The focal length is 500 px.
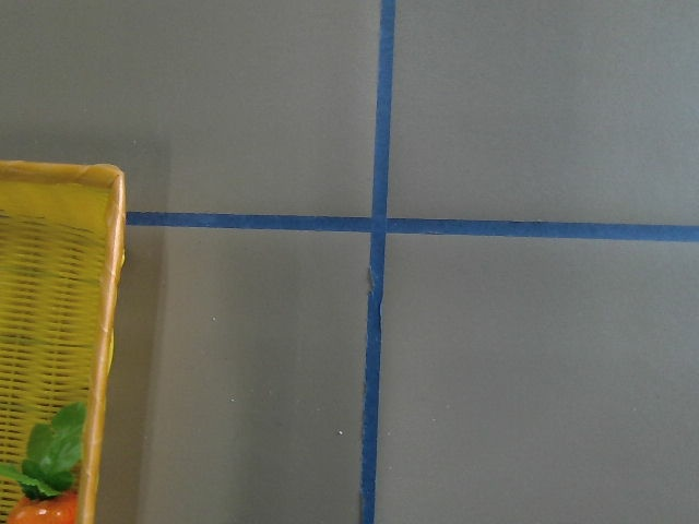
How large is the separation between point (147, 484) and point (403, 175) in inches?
10.99

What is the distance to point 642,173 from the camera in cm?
32.4

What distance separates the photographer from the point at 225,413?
13.77 inches

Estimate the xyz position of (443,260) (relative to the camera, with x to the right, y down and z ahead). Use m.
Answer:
(0.062, 0.000, 0.338)

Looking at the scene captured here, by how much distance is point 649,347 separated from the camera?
31.9cm

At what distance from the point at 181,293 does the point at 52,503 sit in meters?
0.156

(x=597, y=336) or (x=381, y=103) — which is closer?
(x=597, y=336)

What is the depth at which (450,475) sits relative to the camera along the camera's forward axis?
13.01 inches

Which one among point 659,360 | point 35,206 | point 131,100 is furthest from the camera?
point 131,100

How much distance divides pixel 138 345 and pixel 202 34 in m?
0.229

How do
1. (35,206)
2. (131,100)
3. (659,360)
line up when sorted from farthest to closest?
(131,100) → (35,206) → (659,360)

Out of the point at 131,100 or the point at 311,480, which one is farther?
the point at 131,100

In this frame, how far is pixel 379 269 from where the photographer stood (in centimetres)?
34.3

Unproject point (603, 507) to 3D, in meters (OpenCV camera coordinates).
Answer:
(0.160, 0.156, 0.318)

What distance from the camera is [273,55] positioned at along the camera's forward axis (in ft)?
1.177

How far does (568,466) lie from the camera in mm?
322

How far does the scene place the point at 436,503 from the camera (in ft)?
1.084

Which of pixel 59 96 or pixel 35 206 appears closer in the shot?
pixel 35 206

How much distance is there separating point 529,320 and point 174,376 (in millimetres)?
245

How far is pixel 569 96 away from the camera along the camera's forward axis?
332 millimetres

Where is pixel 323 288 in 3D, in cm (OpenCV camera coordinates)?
(-1.9, 1.9, 34.6)

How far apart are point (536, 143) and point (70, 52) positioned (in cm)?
34.6

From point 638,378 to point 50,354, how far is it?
1.306 feet
